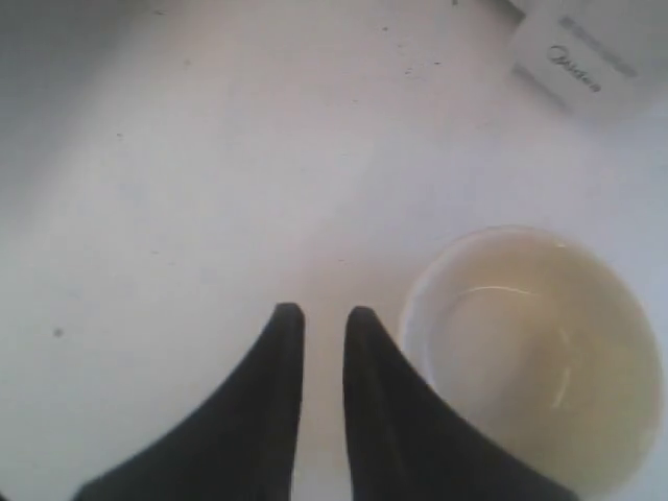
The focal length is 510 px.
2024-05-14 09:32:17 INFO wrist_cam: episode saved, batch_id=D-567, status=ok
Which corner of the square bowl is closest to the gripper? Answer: The bowl is round, so it has no corners.
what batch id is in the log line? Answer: D-567
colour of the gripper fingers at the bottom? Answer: black or dark grey
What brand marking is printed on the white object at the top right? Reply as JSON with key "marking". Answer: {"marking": "Midea"}
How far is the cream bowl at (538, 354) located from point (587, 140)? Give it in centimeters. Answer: 14.3 centimetres
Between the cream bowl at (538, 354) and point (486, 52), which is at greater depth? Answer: Point (486, 52)
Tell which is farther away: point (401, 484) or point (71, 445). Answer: Point (71, 445)
